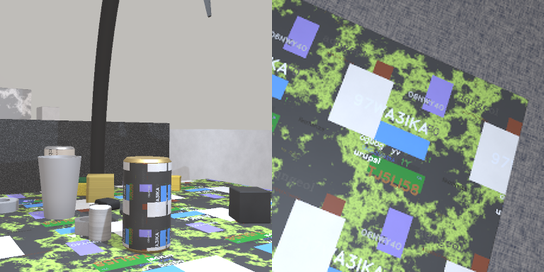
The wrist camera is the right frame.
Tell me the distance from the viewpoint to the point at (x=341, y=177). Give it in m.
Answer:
about 0.501 m
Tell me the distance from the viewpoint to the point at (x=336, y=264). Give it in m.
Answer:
about 0.458 m
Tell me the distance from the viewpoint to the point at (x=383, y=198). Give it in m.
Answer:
about 0.513 m
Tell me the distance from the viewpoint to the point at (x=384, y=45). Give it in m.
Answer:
about 0.599 m
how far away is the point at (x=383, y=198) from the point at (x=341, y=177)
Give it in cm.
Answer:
about 6.2 cm
